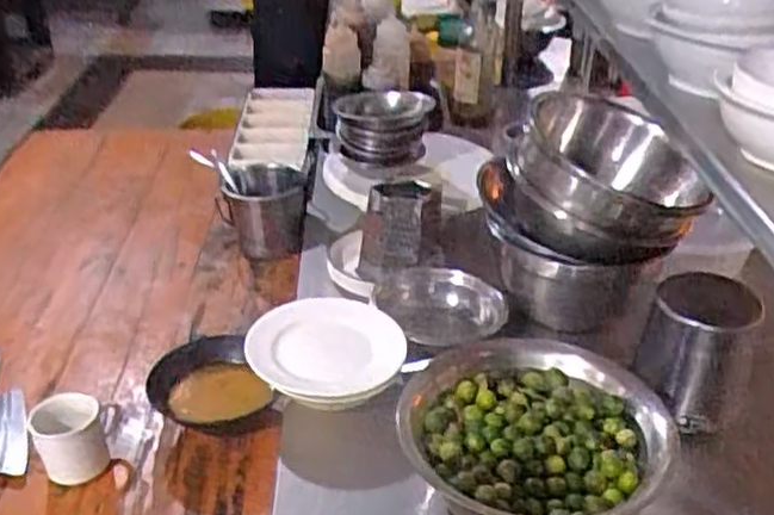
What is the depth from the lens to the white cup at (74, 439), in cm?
93.3
